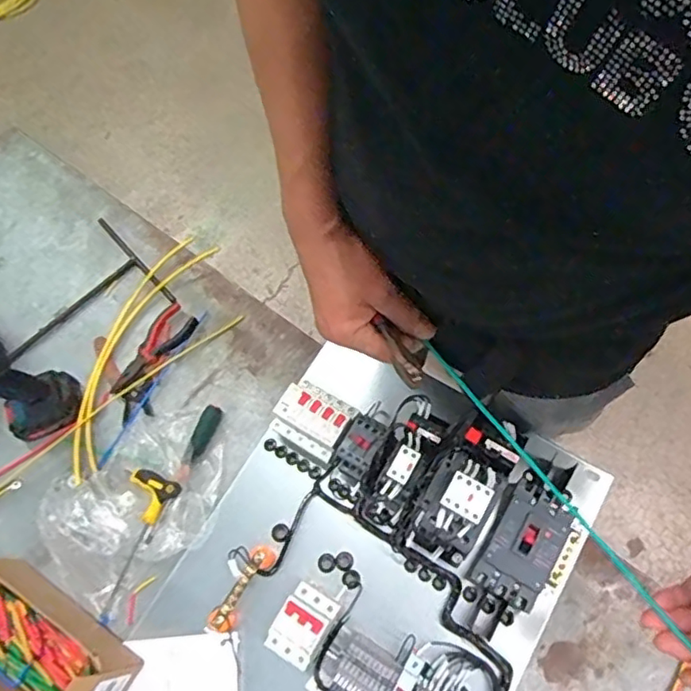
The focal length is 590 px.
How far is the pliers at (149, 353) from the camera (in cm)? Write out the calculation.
Edges: (187, 314), (110, 390)
Actual size across the view ≈ 15.4 cm
Apparent size = √((187 − 110)² + (390 − 314)²) = 108 px
Depth = focal length × actual size / apparent size = 590 × 15.4 / 108 = 84.1 cm
